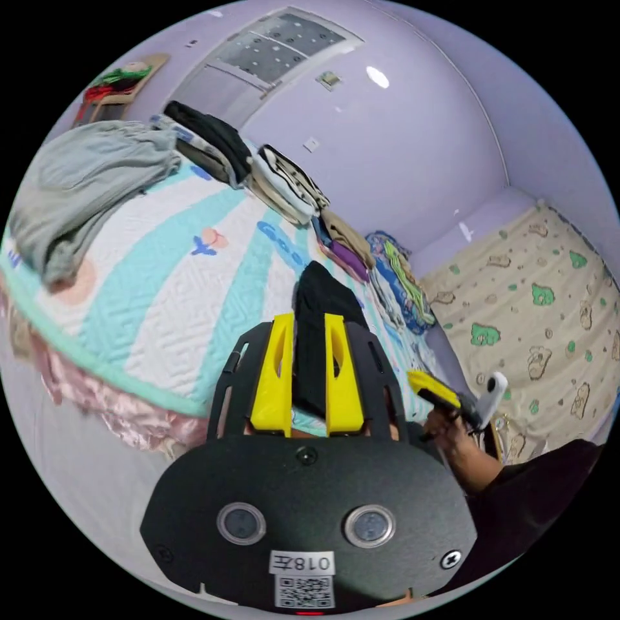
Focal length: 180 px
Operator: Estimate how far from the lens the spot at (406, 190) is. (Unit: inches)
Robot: Approximately 59.6 inches.
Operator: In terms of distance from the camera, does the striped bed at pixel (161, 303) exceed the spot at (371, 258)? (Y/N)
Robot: N
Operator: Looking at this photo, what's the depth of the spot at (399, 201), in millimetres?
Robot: Somewhere near 1616 millimetres.
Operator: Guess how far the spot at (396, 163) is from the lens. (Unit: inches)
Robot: It's roughly 51.3 inches from the lens.
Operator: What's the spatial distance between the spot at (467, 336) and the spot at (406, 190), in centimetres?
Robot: It's about 156.5 centimetres.
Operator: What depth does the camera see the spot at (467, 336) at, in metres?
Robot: Roughly 1.210 metres.
